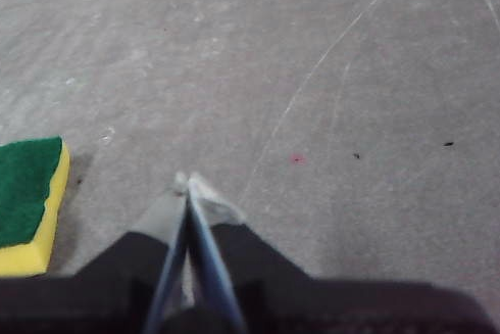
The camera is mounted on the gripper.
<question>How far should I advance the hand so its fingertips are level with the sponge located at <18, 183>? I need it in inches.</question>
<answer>About 5.9 inches</answer>
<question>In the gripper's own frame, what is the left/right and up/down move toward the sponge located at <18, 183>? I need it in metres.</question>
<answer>Left: 0.111 metres, down: 0.089 metres</answer>
